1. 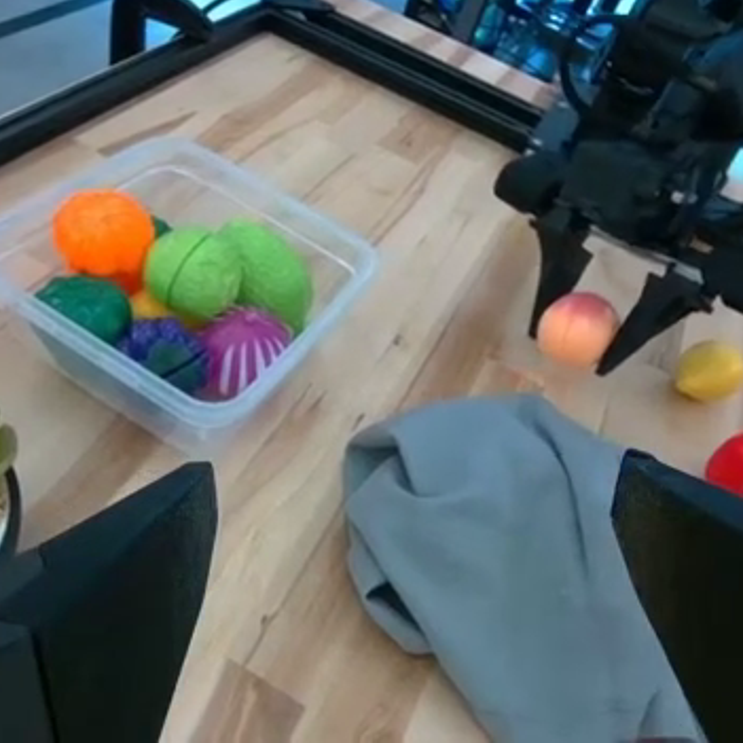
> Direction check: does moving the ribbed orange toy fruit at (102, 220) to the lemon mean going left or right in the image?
Right
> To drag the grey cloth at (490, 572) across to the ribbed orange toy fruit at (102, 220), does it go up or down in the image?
Up
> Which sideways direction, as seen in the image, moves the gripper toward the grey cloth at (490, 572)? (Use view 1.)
Right
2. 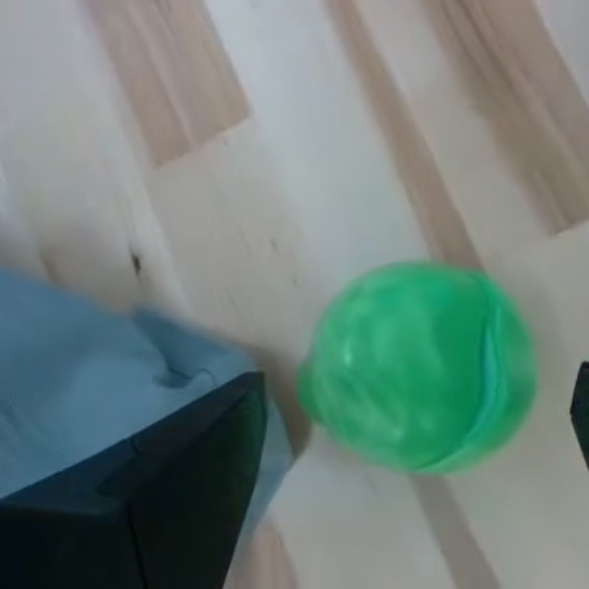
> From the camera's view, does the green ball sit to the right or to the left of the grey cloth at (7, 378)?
Right
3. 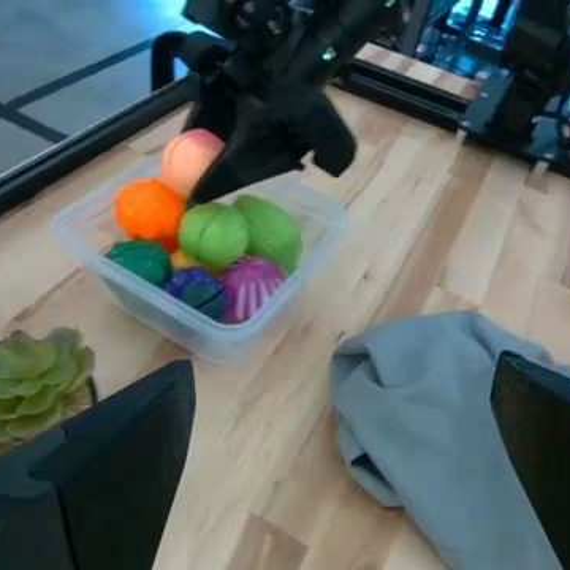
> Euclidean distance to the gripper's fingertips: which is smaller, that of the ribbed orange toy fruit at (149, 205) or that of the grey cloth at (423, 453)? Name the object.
The grey cloth
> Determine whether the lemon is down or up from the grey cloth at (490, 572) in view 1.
Up
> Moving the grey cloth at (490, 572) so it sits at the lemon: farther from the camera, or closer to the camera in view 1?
Farther
